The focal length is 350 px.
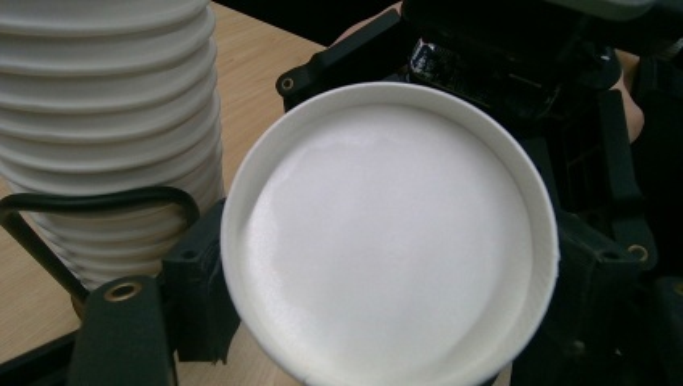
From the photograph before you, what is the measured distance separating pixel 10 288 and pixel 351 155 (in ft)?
0.870

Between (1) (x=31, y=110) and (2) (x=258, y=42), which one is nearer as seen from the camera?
(1) (x=31, y=110)

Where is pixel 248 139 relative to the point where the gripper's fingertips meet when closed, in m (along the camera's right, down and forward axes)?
(-0.106, -0.064, 0.247)

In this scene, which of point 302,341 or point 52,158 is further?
point 52,158

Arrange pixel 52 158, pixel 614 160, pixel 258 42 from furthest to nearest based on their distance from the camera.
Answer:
1. pixel 258 42
2. pixel 52 158
3. pixel 614 160

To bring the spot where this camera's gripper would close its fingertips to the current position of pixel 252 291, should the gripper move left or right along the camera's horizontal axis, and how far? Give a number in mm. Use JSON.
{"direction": "left", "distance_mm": 28}

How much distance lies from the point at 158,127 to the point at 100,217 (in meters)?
0.048

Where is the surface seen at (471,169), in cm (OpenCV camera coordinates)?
(2.8, -0.5, 7.6)

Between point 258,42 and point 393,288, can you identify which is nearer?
point 393,288

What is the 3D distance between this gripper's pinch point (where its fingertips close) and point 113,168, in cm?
9.3

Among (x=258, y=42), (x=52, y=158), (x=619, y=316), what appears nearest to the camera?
(x=619, y=316)

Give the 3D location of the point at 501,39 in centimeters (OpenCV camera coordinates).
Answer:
(3.5, -3.3, 7.5)

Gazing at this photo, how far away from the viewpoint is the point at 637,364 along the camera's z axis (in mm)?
65

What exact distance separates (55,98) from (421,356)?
12.3cm

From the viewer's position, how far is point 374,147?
79 millimetres

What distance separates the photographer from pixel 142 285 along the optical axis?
6.7 cm

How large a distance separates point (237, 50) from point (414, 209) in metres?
0.486

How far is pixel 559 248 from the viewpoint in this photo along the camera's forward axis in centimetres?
7.4

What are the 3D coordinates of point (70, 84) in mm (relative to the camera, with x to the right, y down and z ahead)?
(-80, -32, 102)

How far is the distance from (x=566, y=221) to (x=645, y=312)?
2.5cm

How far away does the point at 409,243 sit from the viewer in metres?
0.074

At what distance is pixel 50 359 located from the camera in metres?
0.062

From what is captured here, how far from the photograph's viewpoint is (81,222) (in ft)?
0.465

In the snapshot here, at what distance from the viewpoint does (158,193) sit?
0.452 ft

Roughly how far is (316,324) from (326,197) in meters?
0.027

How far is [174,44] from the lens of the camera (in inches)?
4.51

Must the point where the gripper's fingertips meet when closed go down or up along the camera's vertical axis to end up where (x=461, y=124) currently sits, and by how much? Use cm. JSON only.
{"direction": "up", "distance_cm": 2.3}
